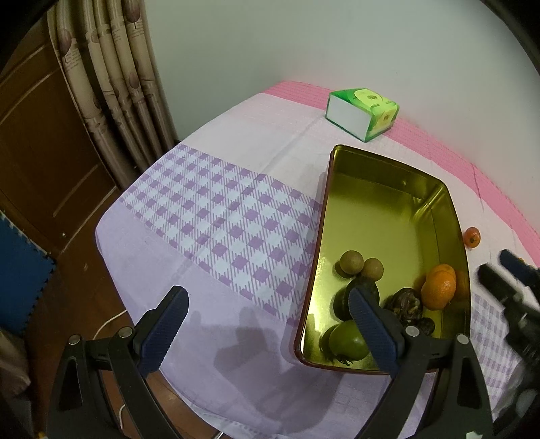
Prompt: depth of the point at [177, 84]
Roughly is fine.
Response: Somewhere near 685 mm.

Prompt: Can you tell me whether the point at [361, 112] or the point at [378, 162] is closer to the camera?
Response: The point at [378, 162], by the look of it.

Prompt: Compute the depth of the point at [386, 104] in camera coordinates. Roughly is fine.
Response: The camera is 294 mm from the point at [386, 104].

